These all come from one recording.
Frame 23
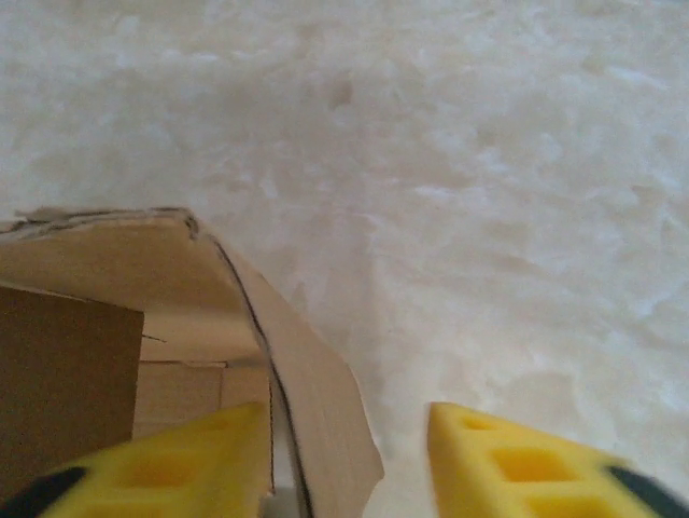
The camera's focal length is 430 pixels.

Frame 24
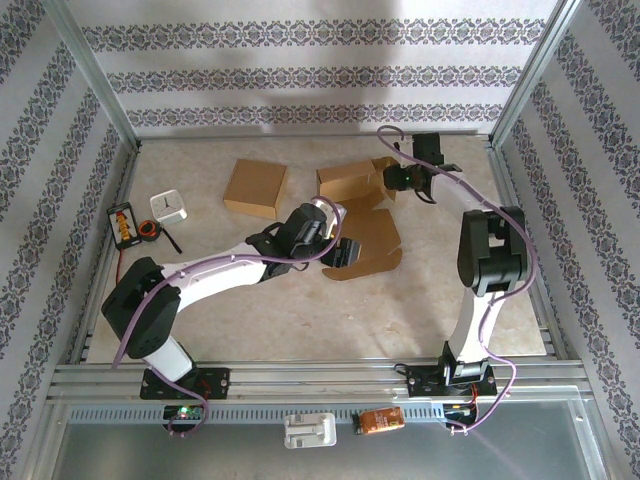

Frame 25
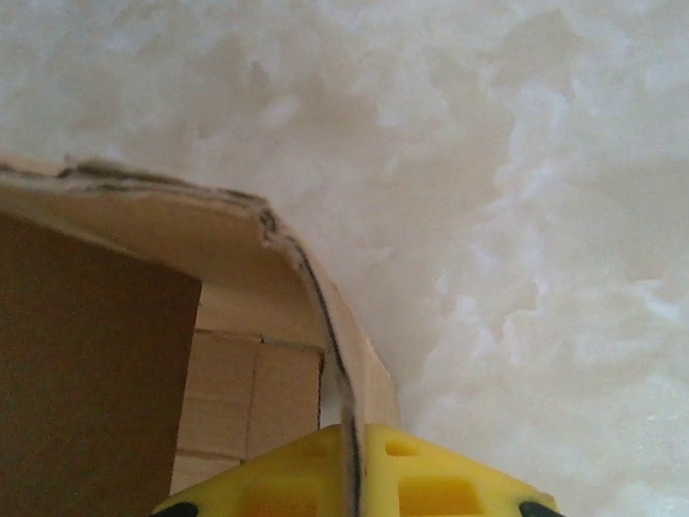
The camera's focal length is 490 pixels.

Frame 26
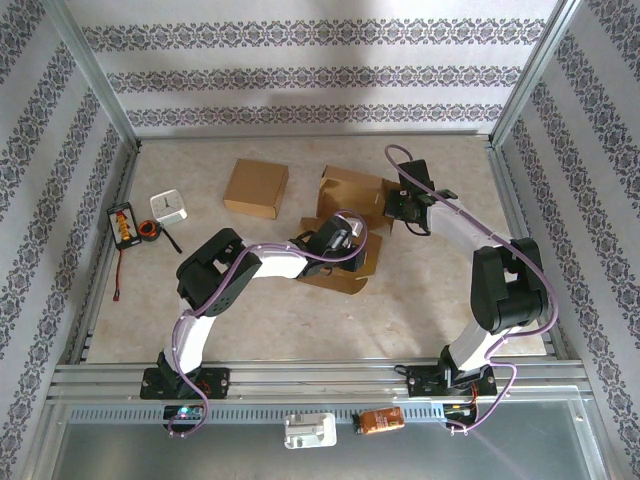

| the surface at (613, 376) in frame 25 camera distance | 6.5in |
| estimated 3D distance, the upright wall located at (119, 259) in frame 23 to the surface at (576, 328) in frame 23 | 7.2in |
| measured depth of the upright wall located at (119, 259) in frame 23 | 2.4in |
